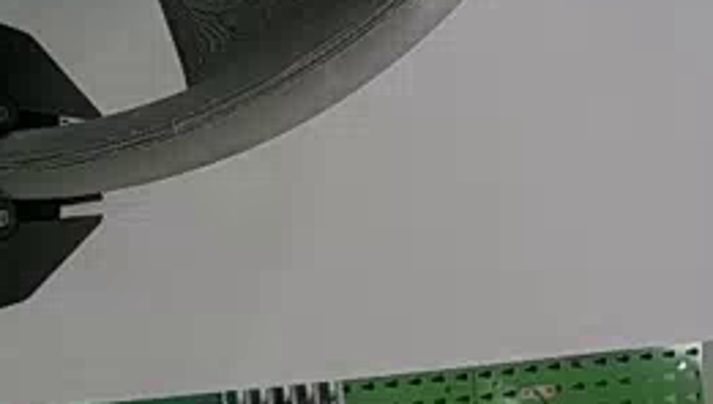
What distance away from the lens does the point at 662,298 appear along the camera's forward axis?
34.4 centimetres

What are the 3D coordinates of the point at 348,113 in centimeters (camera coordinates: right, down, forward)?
(-0.5, -4.8, 31.9)

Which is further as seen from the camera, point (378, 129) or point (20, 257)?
point (378, 129)

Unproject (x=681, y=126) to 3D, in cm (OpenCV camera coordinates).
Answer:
(18.1, -4.2, 33.0)

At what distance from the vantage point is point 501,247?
335mm

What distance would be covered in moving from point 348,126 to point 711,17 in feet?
0.688

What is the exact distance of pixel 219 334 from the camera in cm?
33.3

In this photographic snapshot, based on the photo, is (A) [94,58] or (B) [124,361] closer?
(A) [94,58]

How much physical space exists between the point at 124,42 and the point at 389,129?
0.150 meters

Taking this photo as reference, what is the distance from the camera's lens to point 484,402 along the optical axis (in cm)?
128.9

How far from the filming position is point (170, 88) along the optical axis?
31.1cm

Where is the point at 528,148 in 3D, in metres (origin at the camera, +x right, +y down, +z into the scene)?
(0.095, -0.030, 0.327)

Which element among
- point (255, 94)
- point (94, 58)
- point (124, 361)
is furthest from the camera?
point (124, 361)

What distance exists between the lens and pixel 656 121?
32.9 centimetres

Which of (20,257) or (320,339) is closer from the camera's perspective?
(20,257)

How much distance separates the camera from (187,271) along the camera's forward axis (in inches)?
12.85

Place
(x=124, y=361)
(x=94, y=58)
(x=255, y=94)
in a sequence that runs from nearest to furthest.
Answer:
(x=255, y=94), (x=94, y=58), (x=124, y=361)

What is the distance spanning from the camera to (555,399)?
129.7cm

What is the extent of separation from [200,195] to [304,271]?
2.79 inches

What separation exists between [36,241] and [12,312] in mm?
240

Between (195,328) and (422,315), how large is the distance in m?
0.127

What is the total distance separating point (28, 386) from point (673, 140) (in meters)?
0.387

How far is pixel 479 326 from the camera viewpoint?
1.121ft
